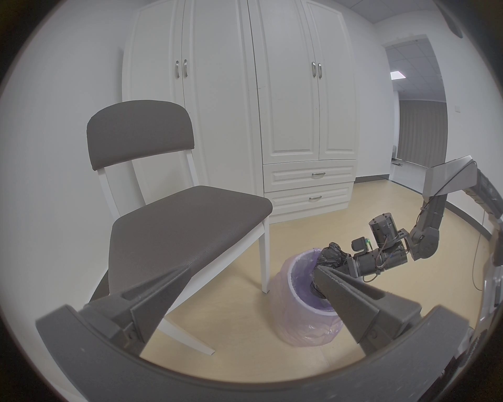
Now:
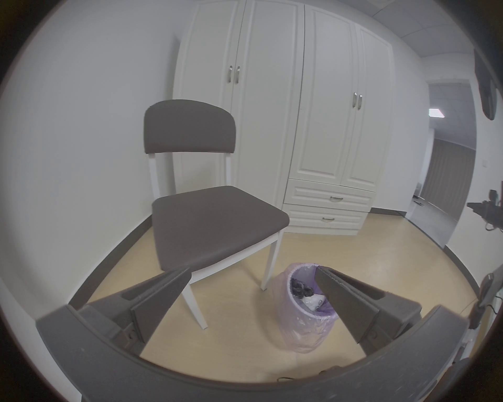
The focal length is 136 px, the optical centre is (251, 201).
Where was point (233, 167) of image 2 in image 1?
[200, 165]
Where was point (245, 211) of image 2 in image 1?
[215, 208]
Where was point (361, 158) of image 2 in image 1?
[334, 127]
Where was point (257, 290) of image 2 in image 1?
[259, 295]
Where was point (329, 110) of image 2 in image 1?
[289, 85]
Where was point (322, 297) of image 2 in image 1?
hidden
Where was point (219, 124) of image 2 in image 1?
[171, 119]
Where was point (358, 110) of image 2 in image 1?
[319, 79]
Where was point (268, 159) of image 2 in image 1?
[236, 148]
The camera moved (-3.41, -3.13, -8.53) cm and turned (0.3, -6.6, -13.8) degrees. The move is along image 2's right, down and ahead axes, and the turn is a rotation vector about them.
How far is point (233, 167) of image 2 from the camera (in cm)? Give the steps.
Same point in image 1: (200, 165)
Lens distortion: small
Corrected for the turn = (200, 165) rotated by (-0.3, 6.6, 13.8) degrees = (227, 158)
Disparity in y = 158 - 167 = -9 px, too small to triangulate
Estimated depth ≈ 85.8 cm
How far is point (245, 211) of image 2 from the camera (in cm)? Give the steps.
Same point in image 1: (215, 208)
Lens distortion: small
Corrected for the turn = (215, 208) rotated by (-0.3, 6.6, 13.8) degrees = (230, 202)
Disparity in x = 230 - 245 = -15 px
Pixels from centre = 230 - 251 = -21 px
Depth = (focal length * move right - pixels from centre * move ahead) / disparity = (136 * (-3.41) - (-21) * (-8.53)) / (-15) = (-463.76 - 179.13) / (-15) = -642.89 / (-15) = 42.9 cm
